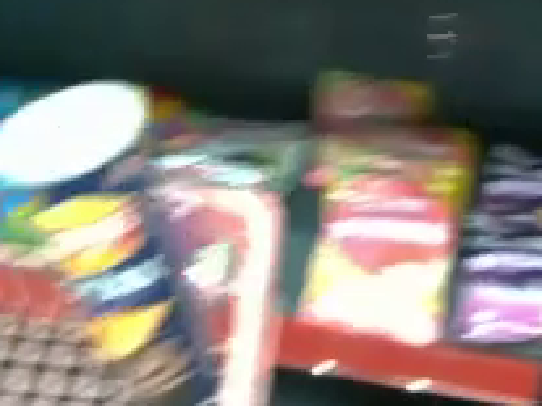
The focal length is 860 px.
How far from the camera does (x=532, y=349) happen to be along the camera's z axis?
27.06 inches

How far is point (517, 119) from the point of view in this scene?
2.932 ft

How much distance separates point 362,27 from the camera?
0.861 meters

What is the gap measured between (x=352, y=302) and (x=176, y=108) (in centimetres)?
33.7

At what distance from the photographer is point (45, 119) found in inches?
17.07

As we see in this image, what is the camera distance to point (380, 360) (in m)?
0.712

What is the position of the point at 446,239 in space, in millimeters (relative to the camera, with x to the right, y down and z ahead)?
(154, 34, 746)

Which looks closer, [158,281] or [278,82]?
[158,281]

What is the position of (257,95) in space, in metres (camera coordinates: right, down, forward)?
(-0.014, -0.116, 0.942)

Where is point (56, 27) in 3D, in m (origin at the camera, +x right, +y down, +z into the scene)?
(-0.235, -0.190, 0.937)

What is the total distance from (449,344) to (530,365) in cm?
6.7

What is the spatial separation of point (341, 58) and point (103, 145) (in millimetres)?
516

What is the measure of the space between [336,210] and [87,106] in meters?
0.377

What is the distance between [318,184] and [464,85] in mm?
191

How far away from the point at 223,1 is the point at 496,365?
45.0 centimetres

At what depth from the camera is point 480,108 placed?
0.893 meters

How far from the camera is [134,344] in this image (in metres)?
0.488

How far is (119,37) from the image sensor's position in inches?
36.65

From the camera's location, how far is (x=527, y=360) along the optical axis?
2.252 feet

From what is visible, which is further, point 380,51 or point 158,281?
point 380,51
